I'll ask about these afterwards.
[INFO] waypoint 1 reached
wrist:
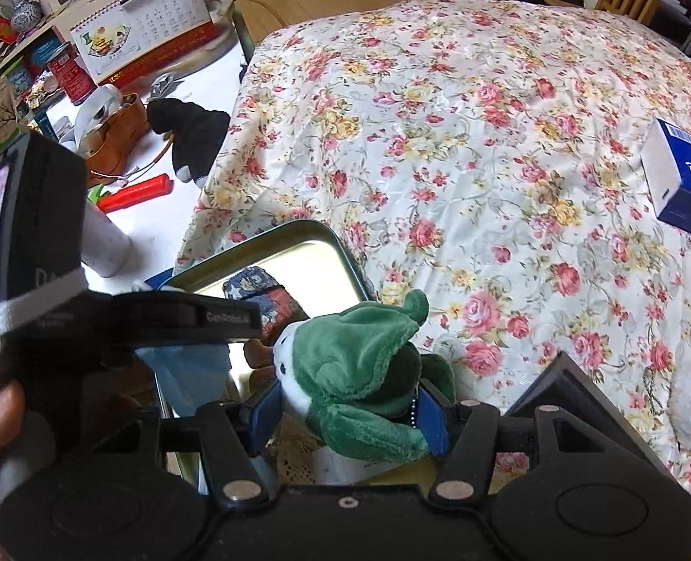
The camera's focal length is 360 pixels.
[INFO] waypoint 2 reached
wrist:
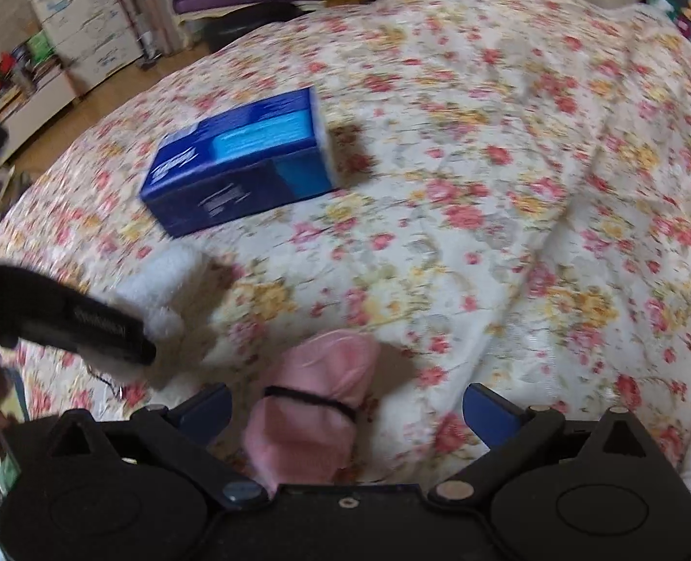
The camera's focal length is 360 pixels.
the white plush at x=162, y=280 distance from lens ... 21.3 centimeters
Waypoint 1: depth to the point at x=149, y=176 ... 43.9 centimeters
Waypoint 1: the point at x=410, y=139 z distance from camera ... 30.5 centimeters
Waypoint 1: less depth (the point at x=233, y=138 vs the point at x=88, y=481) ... the point at x=88, y=481
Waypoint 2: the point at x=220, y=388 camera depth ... 11.5 centimeters
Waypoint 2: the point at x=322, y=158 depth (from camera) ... 24.9 centimeters
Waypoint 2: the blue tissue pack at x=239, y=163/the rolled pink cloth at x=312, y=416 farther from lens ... the blue tissue pack
